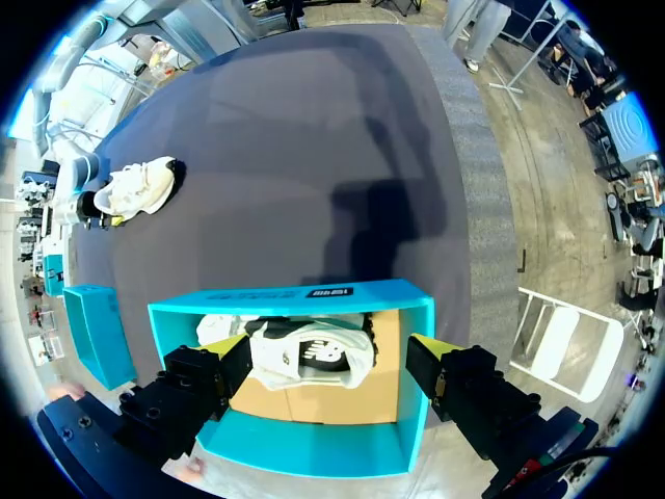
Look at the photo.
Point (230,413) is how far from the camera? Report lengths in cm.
35.7 cm
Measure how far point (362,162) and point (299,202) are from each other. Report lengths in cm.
12.1 cm
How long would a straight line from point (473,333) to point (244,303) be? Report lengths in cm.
37.3 cm
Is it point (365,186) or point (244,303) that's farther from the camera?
point (365,186)
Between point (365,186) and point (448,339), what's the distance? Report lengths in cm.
29.4 cm
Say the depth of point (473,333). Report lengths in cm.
31.5 cm
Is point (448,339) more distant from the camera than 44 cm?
no
